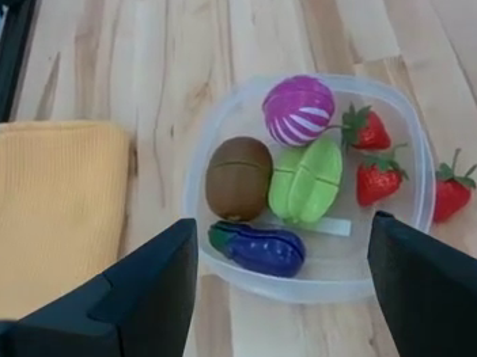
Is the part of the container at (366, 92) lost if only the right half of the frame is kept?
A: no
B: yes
A

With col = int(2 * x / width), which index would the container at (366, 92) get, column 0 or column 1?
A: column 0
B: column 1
B

